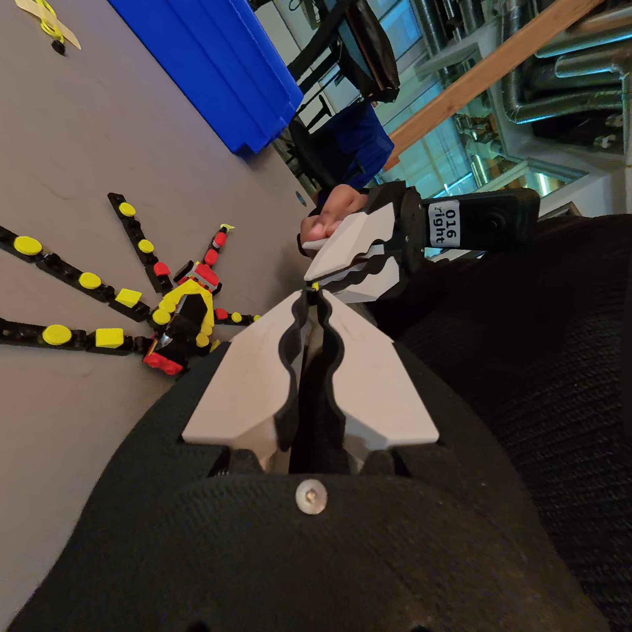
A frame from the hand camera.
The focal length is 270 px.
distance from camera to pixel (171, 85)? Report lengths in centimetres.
About 30.3cm.
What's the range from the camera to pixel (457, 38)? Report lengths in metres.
That's 4.013m.
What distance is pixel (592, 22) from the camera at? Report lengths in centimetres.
Roughly 182.1cm.
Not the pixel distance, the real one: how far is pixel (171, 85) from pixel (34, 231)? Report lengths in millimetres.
About 290mm.
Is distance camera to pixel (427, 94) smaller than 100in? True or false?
False.
